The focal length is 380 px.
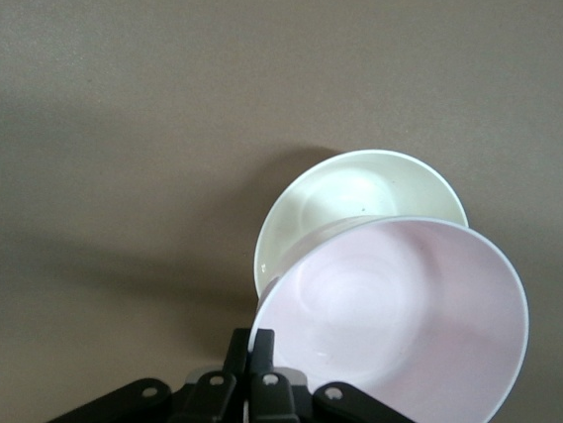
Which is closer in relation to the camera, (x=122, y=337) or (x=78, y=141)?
(x=78, y=141)

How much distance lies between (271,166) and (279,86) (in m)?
0.045

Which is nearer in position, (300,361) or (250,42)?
(300,361)

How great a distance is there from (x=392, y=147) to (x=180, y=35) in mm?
135

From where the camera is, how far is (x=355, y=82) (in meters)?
0.222

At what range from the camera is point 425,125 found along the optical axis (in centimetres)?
23.2

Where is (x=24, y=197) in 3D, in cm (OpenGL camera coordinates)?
(-14.4, 0.8, -21.1)

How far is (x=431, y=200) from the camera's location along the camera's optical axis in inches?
8.70

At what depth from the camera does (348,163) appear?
0.214 m

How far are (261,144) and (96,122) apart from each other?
0.299ft

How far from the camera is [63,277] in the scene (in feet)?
0.726

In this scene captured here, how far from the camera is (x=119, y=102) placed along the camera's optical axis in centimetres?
20.8

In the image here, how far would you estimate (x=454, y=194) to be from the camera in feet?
0.741

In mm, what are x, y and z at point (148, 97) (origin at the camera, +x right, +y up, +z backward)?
(-73, 62, -210)

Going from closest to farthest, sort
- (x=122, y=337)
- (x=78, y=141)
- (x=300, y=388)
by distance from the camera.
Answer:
(x=300, y=388)
(x=78, y=141)
(x=122, y=337)

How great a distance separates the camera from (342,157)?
20.9 cm

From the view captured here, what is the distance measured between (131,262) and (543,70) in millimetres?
274
